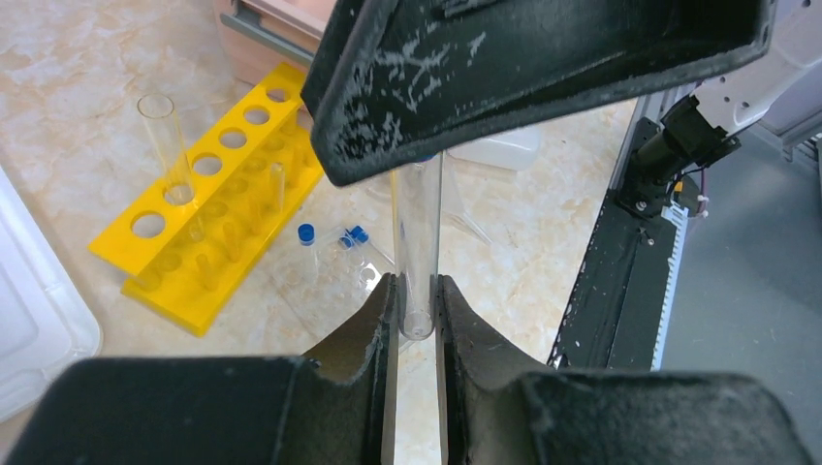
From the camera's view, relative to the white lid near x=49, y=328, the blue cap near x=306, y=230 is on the right.
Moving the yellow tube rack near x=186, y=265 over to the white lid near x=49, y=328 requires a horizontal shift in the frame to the left.
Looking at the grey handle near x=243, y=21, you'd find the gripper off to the right in this shot.
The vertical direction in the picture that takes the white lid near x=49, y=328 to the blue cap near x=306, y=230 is up.
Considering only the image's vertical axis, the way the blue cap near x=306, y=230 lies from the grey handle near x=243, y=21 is down.
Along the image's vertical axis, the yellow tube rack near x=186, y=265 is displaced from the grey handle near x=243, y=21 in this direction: down.
